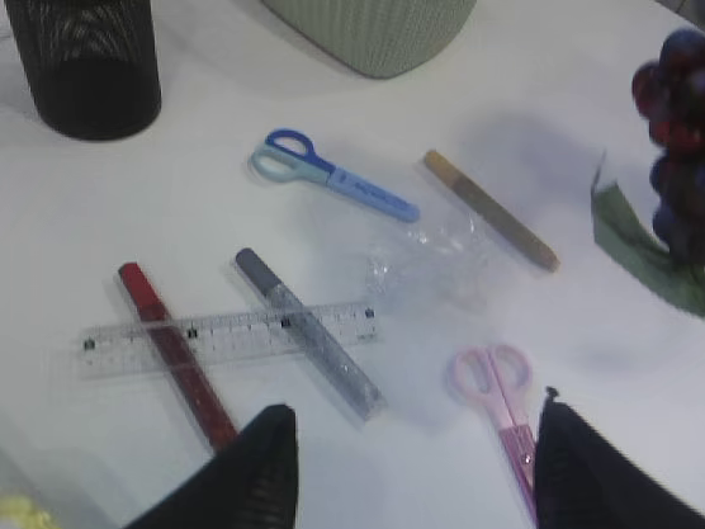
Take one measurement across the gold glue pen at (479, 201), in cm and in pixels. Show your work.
Physical span ≈ 13.1 cm
Edge pixels: (425, 154), (557, 269)
Apparent span = √((557 − 425)² + (269 − 154)²) = 175 px
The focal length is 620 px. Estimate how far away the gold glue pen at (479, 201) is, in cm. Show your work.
Depth = focal length × physical span / apparent span = 620 × 13.1 / 175 = 46.4 cm
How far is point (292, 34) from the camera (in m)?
0.531
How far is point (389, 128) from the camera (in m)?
0.492
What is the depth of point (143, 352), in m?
0.334
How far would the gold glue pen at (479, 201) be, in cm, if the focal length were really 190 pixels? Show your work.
Depth = focal length × physical span / apparent span = 190 × 13.1 / 175 = 14.2 cm
